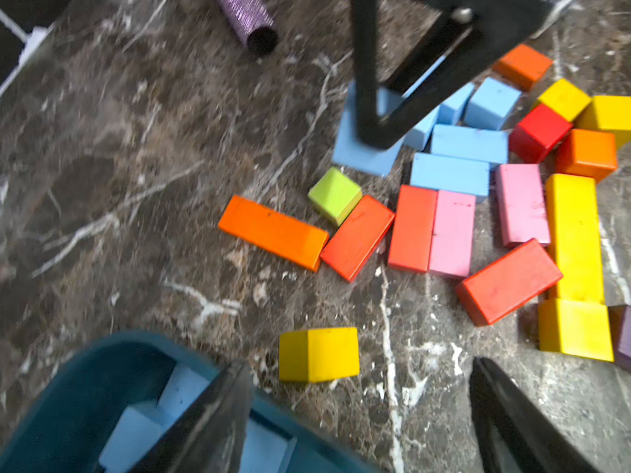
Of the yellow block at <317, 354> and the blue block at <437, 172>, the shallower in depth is the yellow block.
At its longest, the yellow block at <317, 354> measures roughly 5.6 centimeters.
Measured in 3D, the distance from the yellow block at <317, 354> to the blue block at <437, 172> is 15.5 centimeters.
